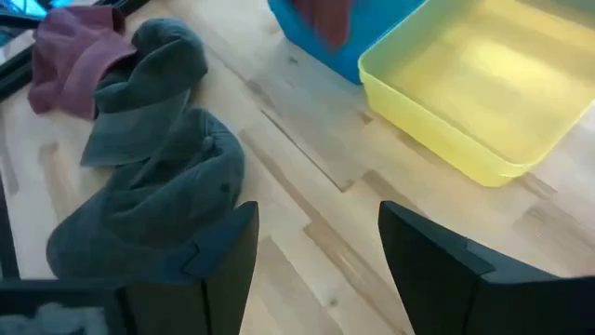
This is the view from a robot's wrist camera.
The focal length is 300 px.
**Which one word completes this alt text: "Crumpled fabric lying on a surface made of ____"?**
Wood

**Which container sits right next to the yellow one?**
A blue container

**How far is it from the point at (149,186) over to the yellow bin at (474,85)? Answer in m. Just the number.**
0.391

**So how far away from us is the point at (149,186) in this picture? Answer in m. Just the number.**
0.339

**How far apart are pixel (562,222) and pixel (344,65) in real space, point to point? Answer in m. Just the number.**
0.275

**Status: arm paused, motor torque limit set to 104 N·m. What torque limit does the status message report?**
104 N·m

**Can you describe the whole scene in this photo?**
A pair of black gripper fingers points over a light wooden surface. Crumpled dark grey-green and maroon fabric lies on the left, while a yellow bin and a blue bin stand at the upper right. A blurry reddish shape appears over the blue bin.

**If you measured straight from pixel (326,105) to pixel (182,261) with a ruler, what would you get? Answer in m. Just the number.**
0.346

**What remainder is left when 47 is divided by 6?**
The remainder is 5.

